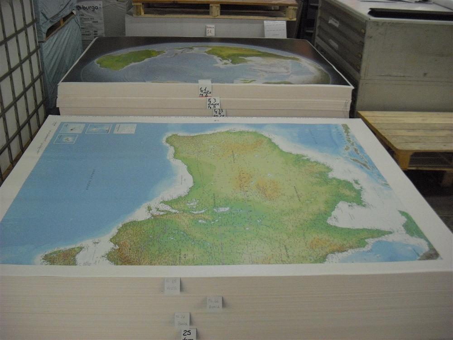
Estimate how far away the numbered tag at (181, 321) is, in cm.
171.6
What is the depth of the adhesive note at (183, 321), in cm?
171.6
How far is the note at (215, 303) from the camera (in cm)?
169.0
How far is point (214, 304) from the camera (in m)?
1.688
